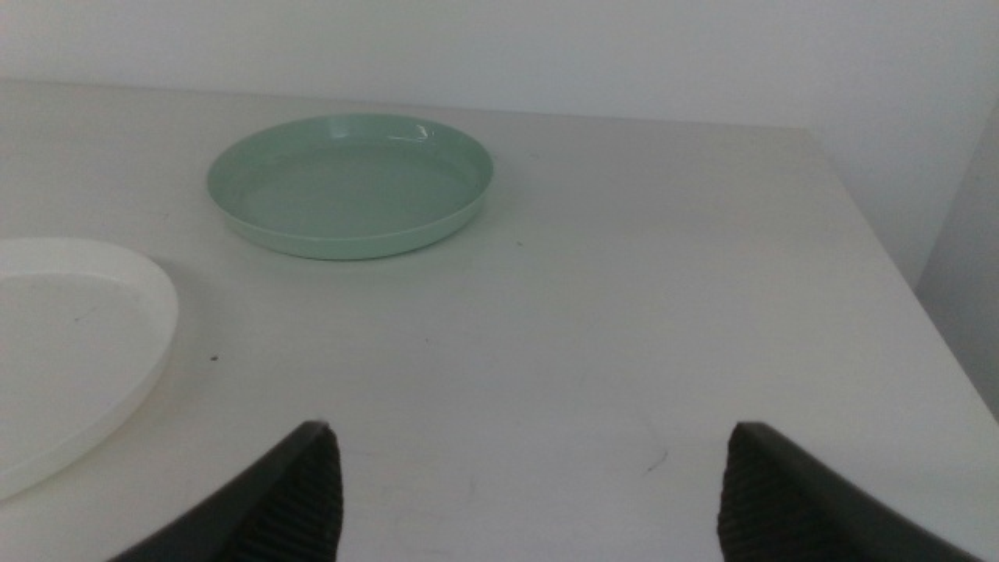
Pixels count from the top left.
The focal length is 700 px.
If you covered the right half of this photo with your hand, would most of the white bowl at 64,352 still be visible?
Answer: Yes
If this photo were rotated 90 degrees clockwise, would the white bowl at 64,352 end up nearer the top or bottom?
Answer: Top
